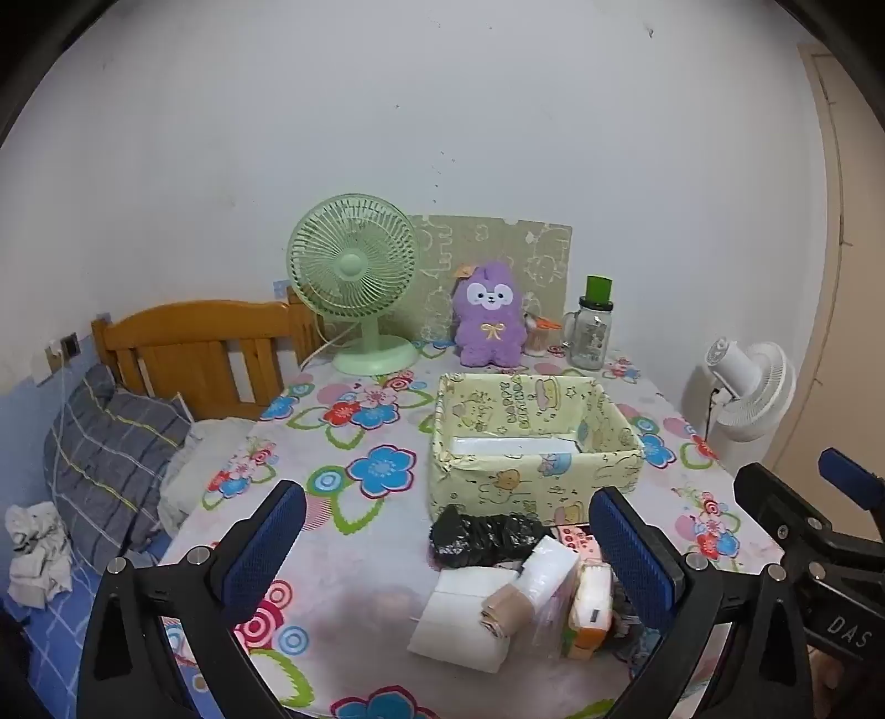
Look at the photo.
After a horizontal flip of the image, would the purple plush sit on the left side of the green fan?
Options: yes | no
yes
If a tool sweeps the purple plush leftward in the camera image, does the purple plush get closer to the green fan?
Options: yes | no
yes
